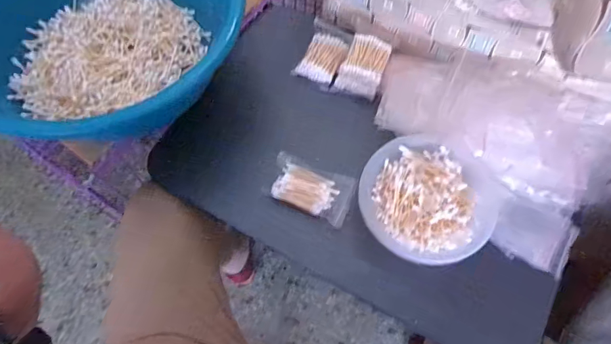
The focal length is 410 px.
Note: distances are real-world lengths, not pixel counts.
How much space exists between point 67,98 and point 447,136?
527mm

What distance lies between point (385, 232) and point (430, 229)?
0.182 feet

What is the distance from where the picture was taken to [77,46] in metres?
0.598

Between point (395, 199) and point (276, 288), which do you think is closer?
point (395, 199)

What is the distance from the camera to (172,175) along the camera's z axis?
76.1cm

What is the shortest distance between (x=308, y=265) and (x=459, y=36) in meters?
0.628

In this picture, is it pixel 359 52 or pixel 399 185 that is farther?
pixel 359 52

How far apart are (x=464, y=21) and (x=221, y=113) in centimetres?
44.7

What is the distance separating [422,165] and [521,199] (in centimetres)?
15.0

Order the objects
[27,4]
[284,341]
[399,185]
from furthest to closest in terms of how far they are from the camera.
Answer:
[284,341], [27,4], [399,185]

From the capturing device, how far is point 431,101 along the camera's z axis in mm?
607

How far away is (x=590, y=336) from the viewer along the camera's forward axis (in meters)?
0.675

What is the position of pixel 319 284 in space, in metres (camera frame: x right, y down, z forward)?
(0.034, 0.272, 0.999)

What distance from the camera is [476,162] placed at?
0.569 meters

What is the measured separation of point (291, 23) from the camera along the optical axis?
796mm

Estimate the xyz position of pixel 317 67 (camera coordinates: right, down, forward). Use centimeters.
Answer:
(1.9, -16.7, 65.8)

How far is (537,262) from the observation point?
0.542 metres

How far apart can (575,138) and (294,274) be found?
2.155 feet

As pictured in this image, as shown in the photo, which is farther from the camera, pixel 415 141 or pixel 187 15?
pixel 187 15

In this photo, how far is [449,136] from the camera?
57.6 cm

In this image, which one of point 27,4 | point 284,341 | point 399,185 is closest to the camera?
point 399,185

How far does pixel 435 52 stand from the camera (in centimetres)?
65.4

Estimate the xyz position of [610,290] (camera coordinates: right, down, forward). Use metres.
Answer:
(0.482, 0.187, 0.664)
